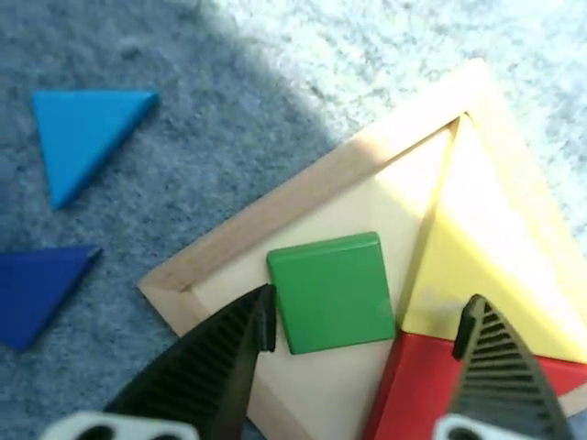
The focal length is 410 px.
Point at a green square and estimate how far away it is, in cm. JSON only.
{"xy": [335, 291], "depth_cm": 13.0}
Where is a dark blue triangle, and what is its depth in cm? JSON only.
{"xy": [37, 285], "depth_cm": 13.1}
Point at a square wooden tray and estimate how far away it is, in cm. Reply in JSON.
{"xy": [303, 196], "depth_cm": 12.5}
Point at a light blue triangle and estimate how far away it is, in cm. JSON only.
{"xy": [83, 128], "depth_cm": 11.7}
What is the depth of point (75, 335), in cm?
14.6
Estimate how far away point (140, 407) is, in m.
0.077
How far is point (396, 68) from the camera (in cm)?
12.0
